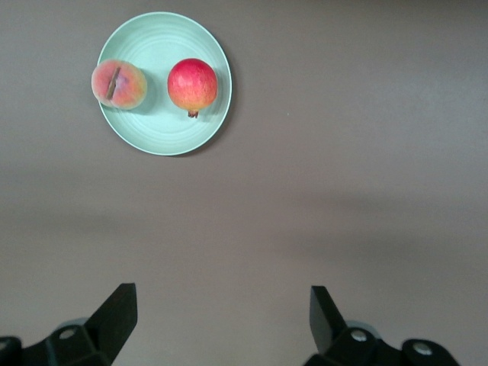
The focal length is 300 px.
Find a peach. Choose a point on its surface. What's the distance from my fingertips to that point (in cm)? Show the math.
Where the fingertips would meet: at (226, 291), depth: about 16.4 cm
Peach: at (119, 84), depth: about 44.9 cm
Ahead = object depth - fingertip depth = 44.9 - 16.4 = 28.5 cm
Right of the fingertips: about -18.3 cm
Down from the fingertips: about -21.3 cm
Straight-line distance = sqrt(ahead^2 + right^2 + down^2) = sqrt(28.5^2 + (-18.3)^2 + (-21.3)^2) = 40.0 cm
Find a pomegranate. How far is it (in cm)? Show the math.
Position in the image: (192, 79)
Edges: (173, 66), (210, 103)
Span in the image = sqrt((210 - 173)^2 + (103 - 66)^2) = 52 px
Physical span: about 7.6 cm
Depth = focal length * physical span / span in the image = 300 * 7.6 / 52 = 43.8 cm
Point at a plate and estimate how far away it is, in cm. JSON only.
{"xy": [153, 41], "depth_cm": 49.5}
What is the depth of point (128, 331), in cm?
14.1
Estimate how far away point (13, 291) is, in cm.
59.1
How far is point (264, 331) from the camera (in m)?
0.59
